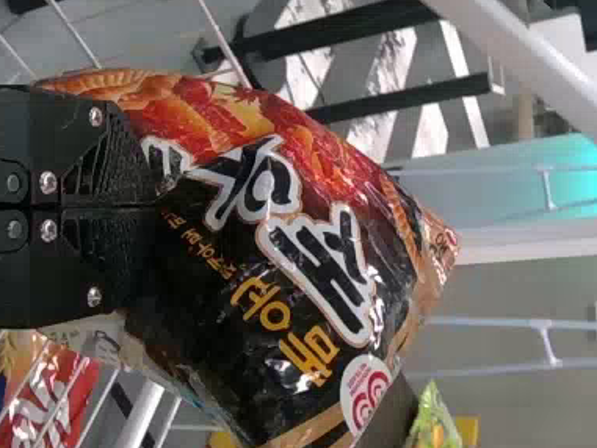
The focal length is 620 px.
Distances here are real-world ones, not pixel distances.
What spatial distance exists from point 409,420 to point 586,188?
103.2 centimetres

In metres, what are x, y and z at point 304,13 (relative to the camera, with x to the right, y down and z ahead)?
(0.031, -0.952, 2.758)

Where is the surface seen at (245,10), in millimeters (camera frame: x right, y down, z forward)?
(-198, -811, 2337)

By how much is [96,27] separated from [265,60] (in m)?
0.74

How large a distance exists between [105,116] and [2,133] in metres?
0.04

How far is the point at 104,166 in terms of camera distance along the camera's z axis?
6.06 inches

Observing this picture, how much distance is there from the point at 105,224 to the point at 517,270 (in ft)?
5.97

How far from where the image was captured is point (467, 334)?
1.73m

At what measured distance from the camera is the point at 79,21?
163.6cm

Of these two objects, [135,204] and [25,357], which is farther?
[25,357]

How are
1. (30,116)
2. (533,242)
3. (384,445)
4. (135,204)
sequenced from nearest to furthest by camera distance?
1. (30,116)
2. (135,204)
3. (533,242)
4. (384,445)

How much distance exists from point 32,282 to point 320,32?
200.3 centimetres

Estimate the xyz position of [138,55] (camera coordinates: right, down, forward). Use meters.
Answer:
(-0.455, -0.487, 1.810)

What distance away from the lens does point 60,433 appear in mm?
328

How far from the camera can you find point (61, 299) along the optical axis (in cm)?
14.2

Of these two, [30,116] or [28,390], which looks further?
[28,390]

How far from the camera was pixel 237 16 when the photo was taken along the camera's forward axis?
7.504ft

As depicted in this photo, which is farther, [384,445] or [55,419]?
[384,445]

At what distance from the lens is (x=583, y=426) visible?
139.1cm

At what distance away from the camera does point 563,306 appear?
1.66 m

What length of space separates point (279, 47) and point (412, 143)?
2130mm

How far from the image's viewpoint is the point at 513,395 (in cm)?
152.8

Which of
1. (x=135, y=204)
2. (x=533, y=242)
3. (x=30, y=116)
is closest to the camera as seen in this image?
(x=30, y=116)
